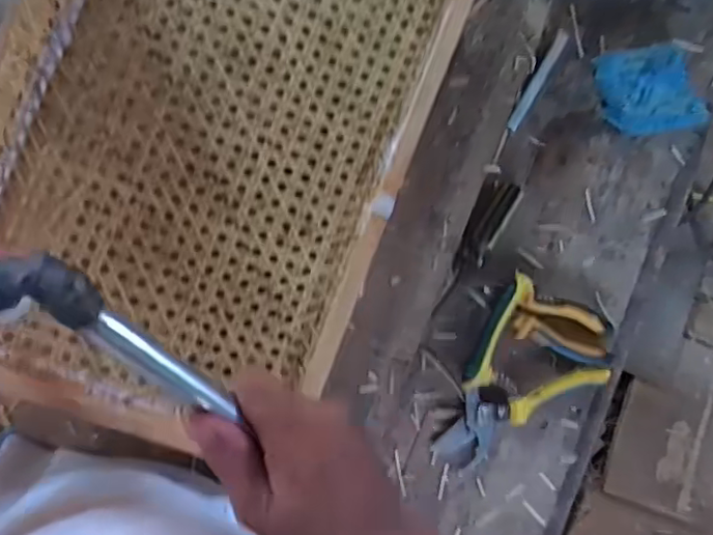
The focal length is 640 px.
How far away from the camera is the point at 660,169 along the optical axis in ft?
2.11

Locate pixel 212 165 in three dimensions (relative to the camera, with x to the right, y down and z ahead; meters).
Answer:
(-0.108, -0.077, 0.474)

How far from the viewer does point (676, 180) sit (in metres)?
0.64

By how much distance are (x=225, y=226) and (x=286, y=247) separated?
49 mm

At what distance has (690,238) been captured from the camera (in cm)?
132.9

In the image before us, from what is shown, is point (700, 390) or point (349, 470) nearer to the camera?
point (349, 470)

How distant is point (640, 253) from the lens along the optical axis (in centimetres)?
64.8

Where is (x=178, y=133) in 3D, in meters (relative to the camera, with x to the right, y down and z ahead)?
(-0.132, -0.099, 0.466)

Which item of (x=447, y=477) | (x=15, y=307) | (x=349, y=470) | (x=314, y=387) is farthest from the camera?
(x=447, y=477)

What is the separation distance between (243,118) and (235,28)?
67mm

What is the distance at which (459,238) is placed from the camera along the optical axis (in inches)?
23.45

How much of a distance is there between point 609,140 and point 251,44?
0.38 m

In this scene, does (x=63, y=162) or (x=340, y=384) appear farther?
(x=340, y=384)

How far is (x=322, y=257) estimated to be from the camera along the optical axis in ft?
1.64

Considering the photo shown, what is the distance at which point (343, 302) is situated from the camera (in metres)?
0.50

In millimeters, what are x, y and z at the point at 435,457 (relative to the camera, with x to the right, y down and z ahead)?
(77, 186, 624)

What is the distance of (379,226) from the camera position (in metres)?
0.50

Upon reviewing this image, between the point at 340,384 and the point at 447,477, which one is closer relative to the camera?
the point at 340,384

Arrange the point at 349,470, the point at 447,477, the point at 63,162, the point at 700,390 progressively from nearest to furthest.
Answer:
the point at 349,470, the point at 63,162, the point at 447,477, the point at 700,390

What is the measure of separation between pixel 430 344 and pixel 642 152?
287 mm

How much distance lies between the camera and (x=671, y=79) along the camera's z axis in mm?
612

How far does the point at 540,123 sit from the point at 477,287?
0.574 ft

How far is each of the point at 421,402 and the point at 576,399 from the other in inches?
6.27
